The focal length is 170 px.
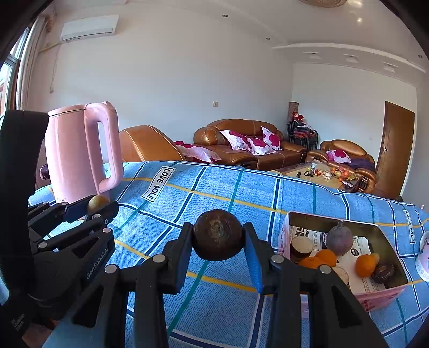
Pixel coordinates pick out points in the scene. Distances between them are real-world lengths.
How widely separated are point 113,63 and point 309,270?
8.103 ft

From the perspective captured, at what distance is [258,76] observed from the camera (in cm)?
285.4

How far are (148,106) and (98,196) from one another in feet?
7.270

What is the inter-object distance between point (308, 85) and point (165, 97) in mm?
3669

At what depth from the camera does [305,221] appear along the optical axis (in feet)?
0.772

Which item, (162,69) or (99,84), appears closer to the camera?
(99,84)

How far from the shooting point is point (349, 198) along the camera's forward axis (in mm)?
265

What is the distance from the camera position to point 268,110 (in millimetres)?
3328

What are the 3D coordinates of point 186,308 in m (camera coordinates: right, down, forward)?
(-0.031, 0.129, 0.132)

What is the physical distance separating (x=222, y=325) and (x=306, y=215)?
0.199 m

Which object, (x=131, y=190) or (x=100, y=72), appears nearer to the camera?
(x=131, y=190)

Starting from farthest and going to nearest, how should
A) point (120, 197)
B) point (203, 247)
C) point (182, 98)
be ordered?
1. point (182, 98)
2. point (120, 197)
3. point (203, 247)

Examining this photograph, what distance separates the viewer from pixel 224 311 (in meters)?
0.131

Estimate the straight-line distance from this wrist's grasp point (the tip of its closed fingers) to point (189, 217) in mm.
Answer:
155

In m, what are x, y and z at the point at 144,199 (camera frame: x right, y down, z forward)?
(-0.140, 0.030, 0.301)

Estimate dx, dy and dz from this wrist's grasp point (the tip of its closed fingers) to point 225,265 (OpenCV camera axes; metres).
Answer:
(0.010, 0.068, 0.064)

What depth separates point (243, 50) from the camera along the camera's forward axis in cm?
239.8

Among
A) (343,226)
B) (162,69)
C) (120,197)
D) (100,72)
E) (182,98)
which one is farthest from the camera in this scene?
(182,98)

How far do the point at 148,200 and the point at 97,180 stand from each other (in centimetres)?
11.5

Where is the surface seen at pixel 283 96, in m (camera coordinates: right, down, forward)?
(1.710, -2.242, 3.510)

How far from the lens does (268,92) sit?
3.167 metres

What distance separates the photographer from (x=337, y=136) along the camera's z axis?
3.061m

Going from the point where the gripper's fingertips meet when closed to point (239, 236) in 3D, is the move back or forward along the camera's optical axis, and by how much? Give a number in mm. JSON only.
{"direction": "back", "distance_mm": 23}

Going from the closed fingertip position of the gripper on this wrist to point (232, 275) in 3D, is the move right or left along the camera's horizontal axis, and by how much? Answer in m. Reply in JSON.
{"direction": "right", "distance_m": 0.019}

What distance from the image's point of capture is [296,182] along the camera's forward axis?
0.306 meters

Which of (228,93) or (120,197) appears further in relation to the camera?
(228,93)

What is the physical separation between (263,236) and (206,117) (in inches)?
101.29
